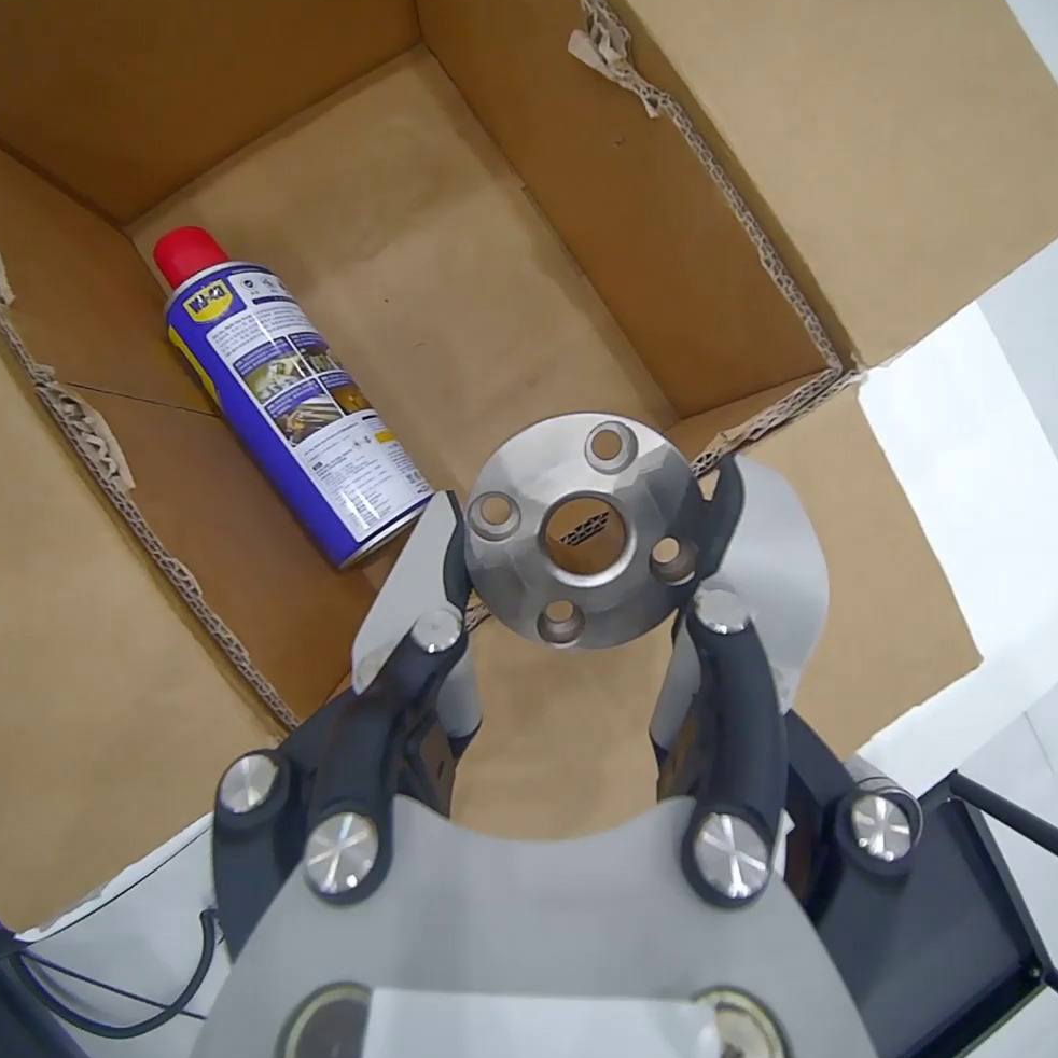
Do you know how wide the spray can is?
Answer:
2.4 inches
Identify the one closer to the camera: the open box or the round metal flange.
Answer:
the round metal flange
What's the camera's distance to the spray can?
Answer:
9.7 inches
